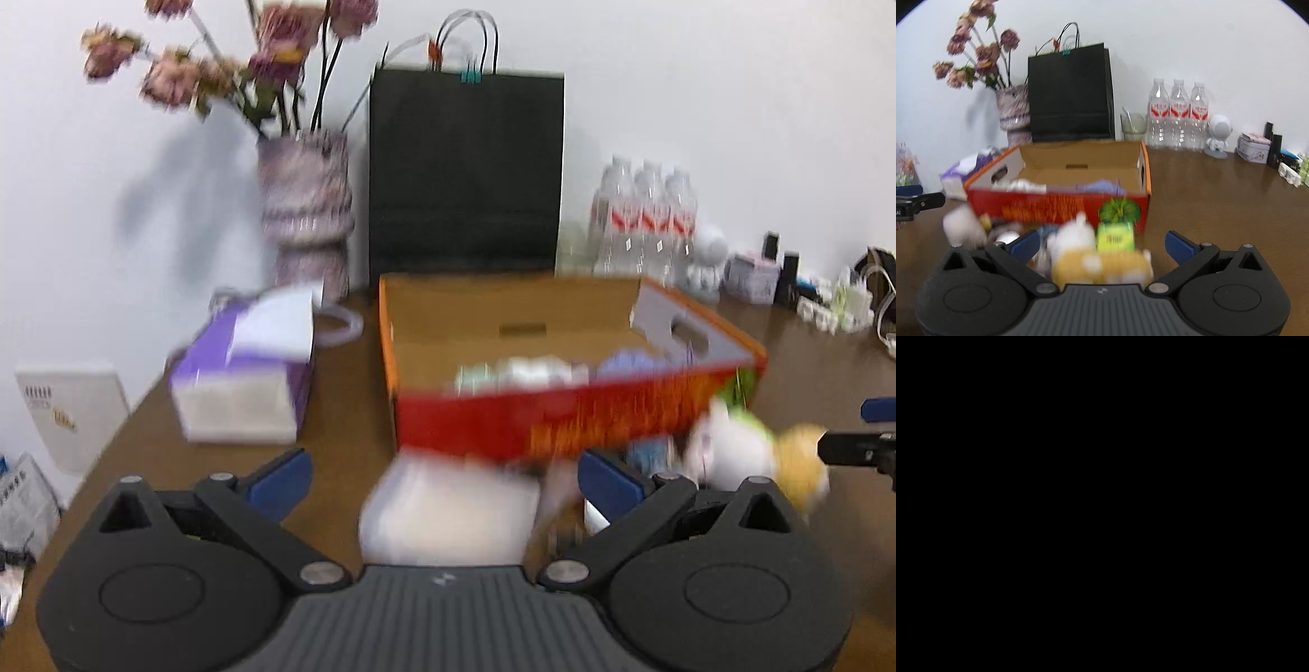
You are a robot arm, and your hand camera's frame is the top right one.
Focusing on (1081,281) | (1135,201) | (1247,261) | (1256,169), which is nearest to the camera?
(1247,261)

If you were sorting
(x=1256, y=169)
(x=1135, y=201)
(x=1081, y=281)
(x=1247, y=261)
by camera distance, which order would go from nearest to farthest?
(x=1247, y=261)
(x=1081, y=281)
(x=1135, y=201)
(x=1256, y=169)

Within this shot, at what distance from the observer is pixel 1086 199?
0.258 m

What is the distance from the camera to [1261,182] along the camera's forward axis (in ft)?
1.269

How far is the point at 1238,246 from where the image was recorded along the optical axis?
23.1cm

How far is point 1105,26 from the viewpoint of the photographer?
45.8 cm

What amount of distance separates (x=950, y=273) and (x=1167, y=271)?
231 mm

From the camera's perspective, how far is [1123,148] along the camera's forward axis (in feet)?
1.475

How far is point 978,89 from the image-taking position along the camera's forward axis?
653 millimetres

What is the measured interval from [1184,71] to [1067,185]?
0.498m

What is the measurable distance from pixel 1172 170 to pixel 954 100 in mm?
1059

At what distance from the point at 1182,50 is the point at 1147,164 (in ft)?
1.465

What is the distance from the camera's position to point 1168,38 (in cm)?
44.2

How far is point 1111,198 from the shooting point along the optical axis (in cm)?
25.2

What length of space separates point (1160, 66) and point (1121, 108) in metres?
0.196

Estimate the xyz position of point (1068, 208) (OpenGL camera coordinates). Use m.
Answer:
(-0.050, -0.033, -0.273)

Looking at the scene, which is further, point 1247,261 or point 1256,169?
point 1256,169

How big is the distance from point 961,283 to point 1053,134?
1.864 ft

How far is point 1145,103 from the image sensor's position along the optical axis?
57.6 centimetres

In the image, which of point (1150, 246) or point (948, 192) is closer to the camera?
point (1150, 246)

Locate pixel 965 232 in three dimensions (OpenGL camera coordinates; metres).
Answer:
(-0.215, -0.072, -0.237)

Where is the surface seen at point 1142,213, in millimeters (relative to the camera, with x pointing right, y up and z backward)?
(53, -38, -259)

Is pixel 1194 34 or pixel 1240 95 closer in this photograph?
pixel 1194 34
